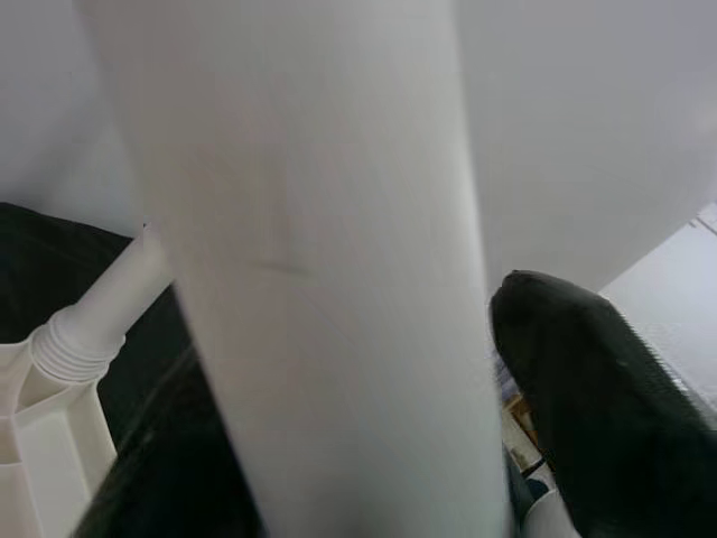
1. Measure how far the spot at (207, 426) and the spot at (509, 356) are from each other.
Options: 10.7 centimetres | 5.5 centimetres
5.5 centimetres
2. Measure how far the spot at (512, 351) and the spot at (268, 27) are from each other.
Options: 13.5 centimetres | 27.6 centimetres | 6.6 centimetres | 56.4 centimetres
6.6 centimetres
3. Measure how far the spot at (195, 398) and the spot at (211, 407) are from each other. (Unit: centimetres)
0.3 centimetres.
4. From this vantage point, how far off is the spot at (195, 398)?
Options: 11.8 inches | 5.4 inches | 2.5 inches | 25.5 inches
2.5 inches
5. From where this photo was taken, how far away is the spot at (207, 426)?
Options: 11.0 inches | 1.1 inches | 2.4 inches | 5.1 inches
2.4 inches
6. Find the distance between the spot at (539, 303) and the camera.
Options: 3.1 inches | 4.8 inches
3.1 inches
